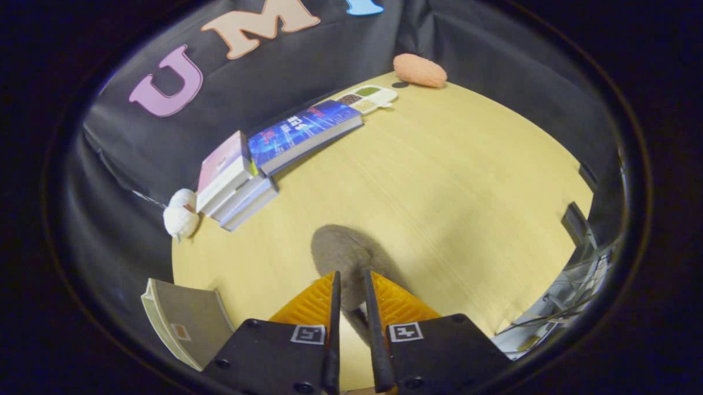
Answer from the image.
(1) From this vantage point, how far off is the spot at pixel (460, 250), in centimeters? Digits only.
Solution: 23.4
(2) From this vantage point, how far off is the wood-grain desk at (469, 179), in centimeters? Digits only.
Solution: 28.5
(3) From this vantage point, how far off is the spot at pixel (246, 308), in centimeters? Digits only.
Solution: 28.7
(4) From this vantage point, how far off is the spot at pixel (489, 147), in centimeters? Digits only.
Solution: 30.1
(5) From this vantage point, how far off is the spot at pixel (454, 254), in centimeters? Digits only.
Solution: 23.4
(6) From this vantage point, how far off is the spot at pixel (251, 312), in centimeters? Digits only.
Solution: 27.9
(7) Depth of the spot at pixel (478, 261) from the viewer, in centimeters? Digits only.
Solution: 21.5
